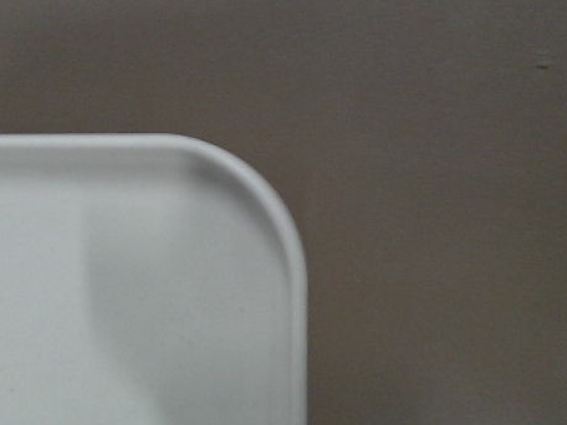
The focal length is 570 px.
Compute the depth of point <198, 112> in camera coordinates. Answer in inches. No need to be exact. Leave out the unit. 10
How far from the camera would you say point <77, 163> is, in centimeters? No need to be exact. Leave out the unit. 20
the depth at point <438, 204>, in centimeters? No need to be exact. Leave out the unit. 24
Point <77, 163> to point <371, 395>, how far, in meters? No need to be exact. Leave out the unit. 0.16
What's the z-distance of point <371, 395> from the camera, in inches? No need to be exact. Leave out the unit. 10
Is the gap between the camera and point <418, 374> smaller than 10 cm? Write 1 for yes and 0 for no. 0
